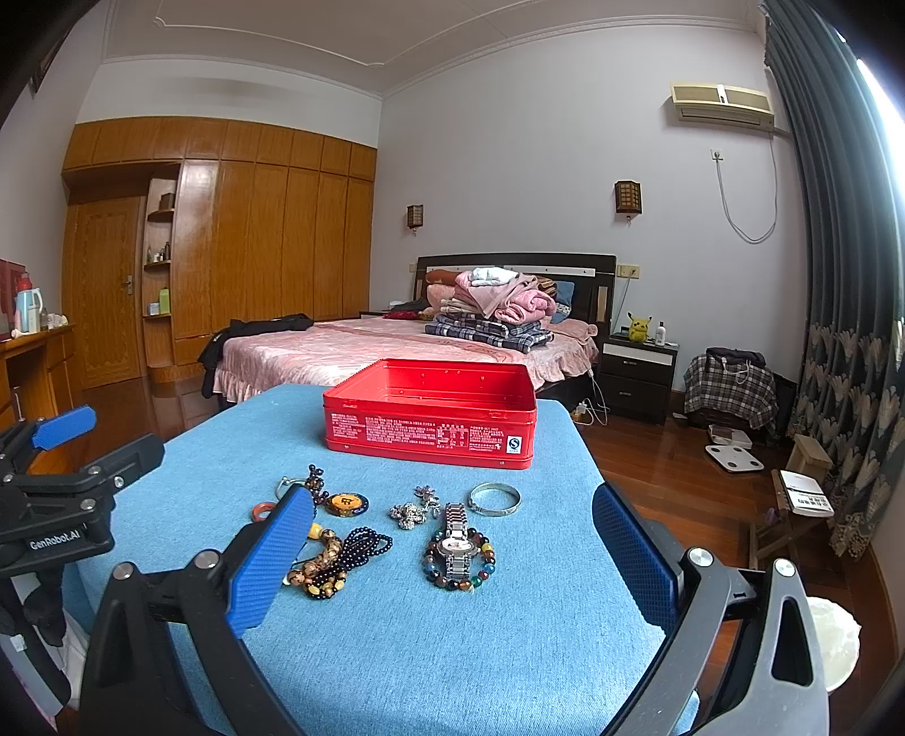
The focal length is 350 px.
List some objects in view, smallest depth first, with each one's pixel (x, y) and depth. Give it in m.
1. brown bead bracelet: [304, 576], 0.188 m
2. colorful bead bracelet: [431, 569], 0.215 m
3. silver wristwatch: [457, 550], 0.225 m
4. silver charm jewelry: [408, 514], 0.263 m
5. silver charm jewelry: [430, 501], 0.297 m
6. red metal box: [471, 414], 0.352 m
7. bed: [326, 353], 1.200 m
8. white bathroom scale: [733, 458], 1.306 m
9. black nightstand: [635, 380], 1.872 m
10. yellow plush toy: [638, 329], 1.877 m

